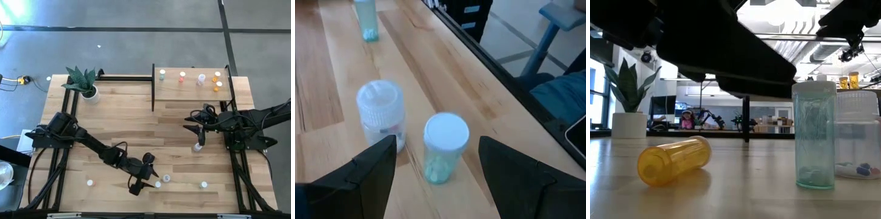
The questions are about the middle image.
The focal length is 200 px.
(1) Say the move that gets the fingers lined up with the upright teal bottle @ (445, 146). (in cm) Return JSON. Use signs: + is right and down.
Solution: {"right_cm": 0.2, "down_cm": 0.4}
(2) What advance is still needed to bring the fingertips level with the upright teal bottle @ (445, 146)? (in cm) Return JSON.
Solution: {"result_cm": 0.5}
